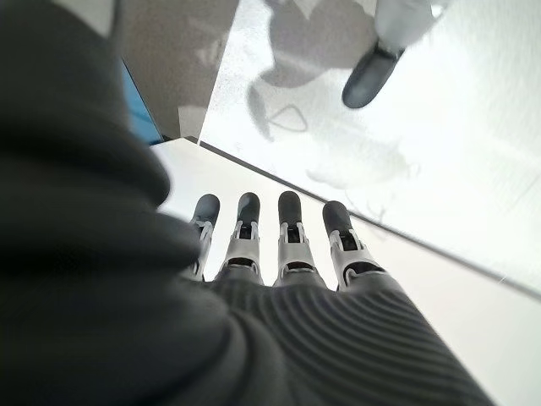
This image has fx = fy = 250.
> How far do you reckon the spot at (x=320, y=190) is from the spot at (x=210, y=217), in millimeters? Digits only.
450
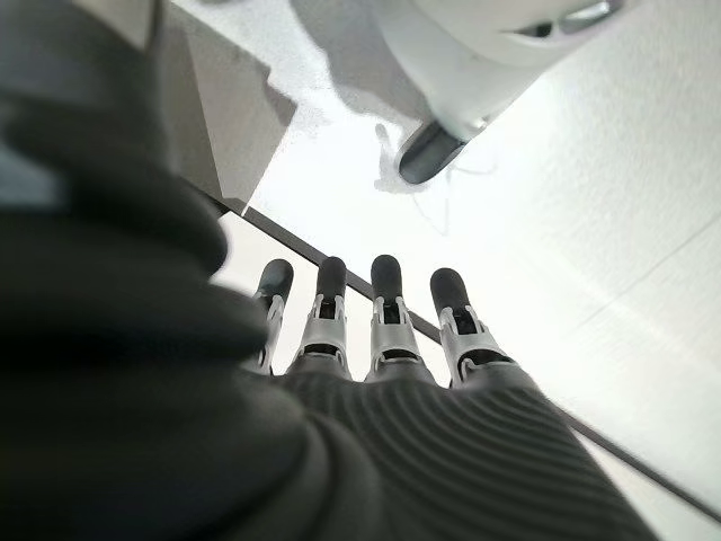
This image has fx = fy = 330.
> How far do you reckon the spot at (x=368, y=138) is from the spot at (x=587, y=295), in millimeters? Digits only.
444
